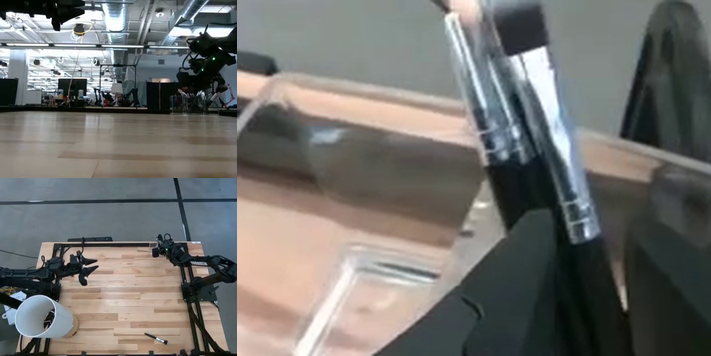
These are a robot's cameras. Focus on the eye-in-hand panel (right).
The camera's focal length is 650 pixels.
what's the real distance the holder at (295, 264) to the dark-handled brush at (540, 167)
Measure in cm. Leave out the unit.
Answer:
12
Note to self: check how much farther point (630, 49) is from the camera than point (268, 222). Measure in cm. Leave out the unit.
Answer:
119
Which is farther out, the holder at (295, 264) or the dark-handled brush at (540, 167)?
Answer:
holder
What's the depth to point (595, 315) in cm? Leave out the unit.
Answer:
12
